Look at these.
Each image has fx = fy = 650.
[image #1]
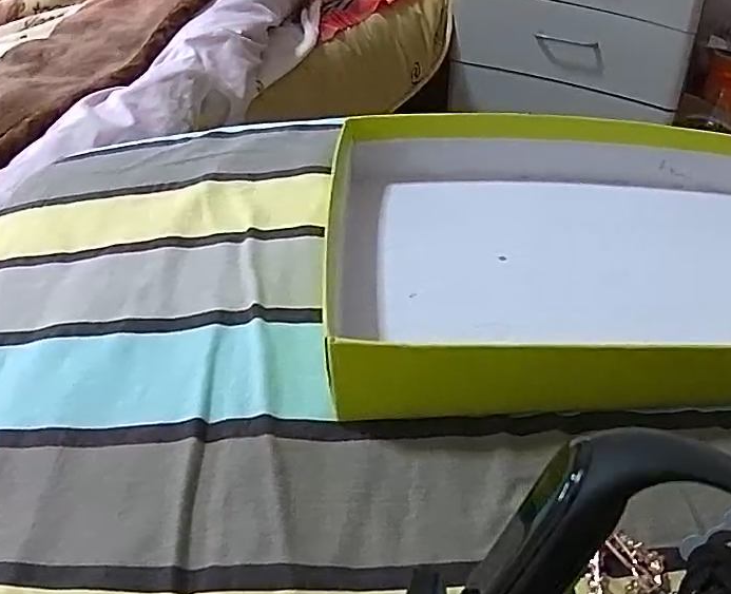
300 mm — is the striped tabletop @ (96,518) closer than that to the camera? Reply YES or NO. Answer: YES
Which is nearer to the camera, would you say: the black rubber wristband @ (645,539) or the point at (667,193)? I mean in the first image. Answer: black rubber wristband @ (645,539)
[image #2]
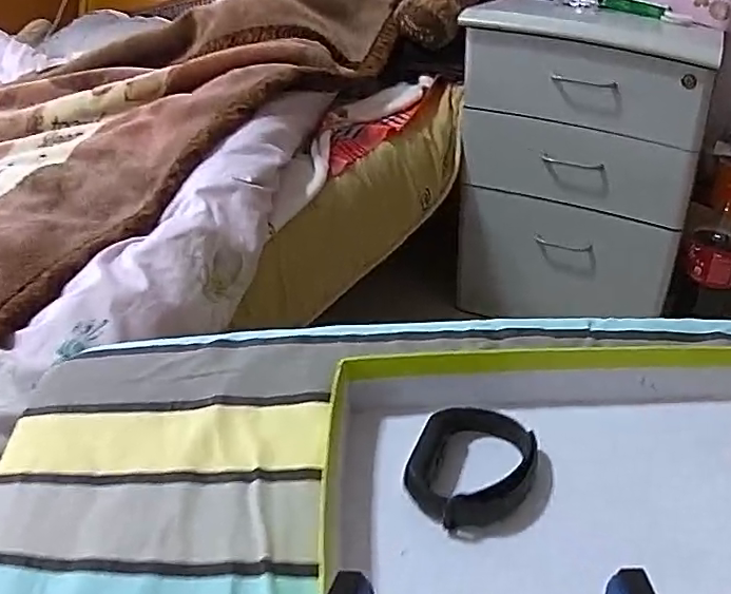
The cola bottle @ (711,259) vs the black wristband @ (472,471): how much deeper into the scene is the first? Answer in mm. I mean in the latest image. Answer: 750
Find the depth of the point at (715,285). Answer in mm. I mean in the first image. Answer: 247
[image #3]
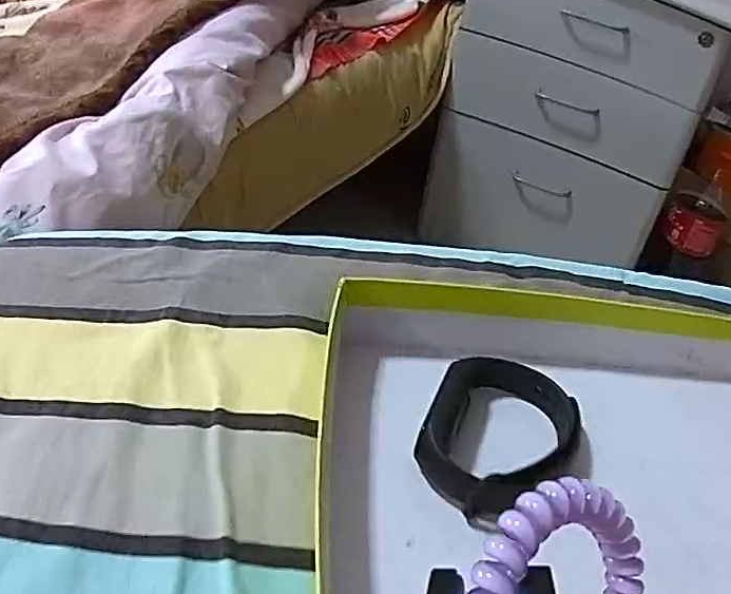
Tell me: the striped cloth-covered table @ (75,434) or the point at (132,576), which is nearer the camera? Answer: point at (132,576)
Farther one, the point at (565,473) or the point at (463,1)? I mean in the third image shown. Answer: point at (463,1)
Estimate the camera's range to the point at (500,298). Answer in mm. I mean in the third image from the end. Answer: 241
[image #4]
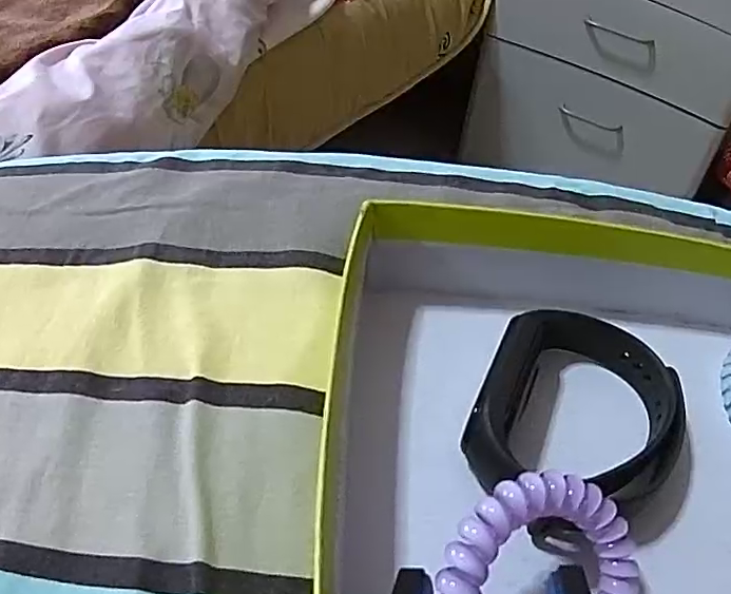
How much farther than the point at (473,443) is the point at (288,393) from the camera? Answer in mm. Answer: 25
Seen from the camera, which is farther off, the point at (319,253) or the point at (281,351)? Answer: point at (319,253)
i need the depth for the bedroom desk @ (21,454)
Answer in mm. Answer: 156
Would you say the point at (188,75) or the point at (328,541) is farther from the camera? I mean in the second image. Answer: point at (188,75)
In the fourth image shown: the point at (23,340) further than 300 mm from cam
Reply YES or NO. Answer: NO
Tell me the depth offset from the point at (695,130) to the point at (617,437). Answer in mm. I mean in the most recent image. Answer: -677
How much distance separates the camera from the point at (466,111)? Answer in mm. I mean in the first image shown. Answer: 1118
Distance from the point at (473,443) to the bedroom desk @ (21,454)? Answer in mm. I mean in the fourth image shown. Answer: 121
